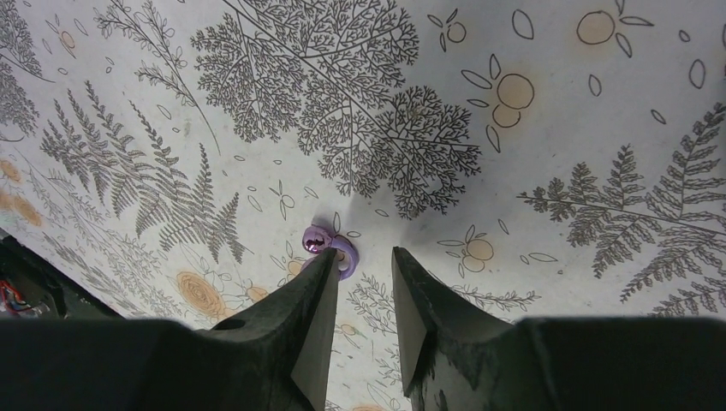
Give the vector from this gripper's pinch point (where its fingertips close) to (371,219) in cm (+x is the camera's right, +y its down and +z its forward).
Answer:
(0.3, -1.4, 0.7)

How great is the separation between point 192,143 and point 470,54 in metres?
0.13

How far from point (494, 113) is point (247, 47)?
93 millimetres

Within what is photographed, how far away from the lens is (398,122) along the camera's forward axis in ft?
0.42

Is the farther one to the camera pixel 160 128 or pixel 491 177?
pixel 160 128

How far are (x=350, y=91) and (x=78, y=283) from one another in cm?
33.9

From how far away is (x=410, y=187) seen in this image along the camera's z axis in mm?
141

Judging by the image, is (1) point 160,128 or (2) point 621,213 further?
(1) point 160,128

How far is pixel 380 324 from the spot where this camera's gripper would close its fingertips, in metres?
0.06

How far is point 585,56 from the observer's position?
0.10m

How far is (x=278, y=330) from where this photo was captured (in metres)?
0.07

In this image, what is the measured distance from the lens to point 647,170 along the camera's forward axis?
10.6 centimetres

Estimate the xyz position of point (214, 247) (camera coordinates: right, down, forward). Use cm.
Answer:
(-8.8, 2.2, 21.3)

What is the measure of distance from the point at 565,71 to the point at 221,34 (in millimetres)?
120

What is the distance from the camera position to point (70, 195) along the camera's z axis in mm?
253

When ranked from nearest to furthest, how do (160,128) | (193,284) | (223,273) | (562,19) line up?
(562,19), (160,128), (223,273), (193,284)

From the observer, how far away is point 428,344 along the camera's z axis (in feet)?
0.21

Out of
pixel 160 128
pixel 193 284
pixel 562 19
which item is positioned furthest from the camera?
pixel 193 284

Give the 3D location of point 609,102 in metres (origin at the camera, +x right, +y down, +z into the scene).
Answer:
(0.067, -0.030, 0.101)

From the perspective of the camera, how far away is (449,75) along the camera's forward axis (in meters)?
0.12

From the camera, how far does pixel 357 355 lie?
21.0cm

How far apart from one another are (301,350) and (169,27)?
14.3 cm

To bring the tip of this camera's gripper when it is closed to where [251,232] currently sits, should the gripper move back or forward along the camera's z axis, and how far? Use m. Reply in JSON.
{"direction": "forward", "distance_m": 0.044}

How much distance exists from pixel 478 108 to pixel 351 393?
19.5cm

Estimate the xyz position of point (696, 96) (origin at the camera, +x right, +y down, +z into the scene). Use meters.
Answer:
(0.084, -0.029, 0.093)

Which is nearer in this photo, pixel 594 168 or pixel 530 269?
pixel 594 168

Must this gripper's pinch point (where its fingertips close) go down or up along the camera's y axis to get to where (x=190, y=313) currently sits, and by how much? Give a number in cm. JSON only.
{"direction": "down", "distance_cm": 5.8}
